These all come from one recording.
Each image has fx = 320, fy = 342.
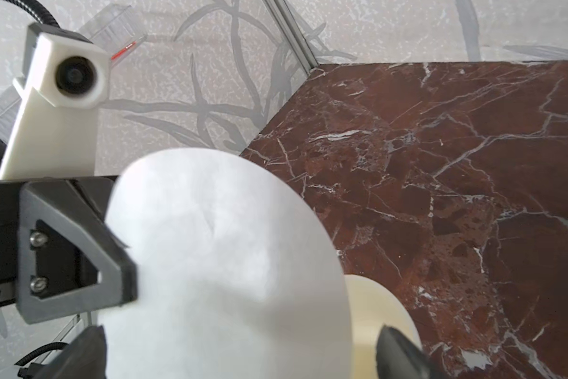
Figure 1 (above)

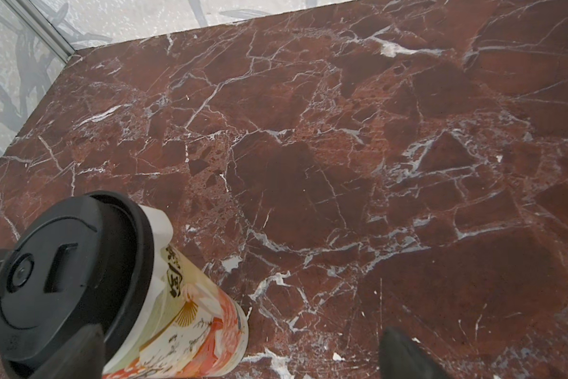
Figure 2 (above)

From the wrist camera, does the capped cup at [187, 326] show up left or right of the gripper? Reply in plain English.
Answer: Hmm, left.
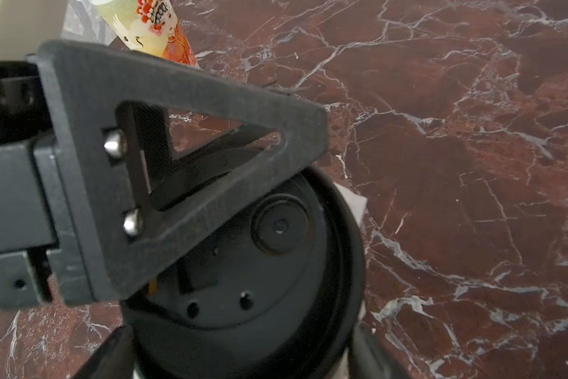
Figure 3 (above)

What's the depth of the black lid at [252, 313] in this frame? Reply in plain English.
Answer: I'd say 10 centimetres.
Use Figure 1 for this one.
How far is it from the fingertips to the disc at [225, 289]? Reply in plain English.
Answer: 2 centimetres, roughly.
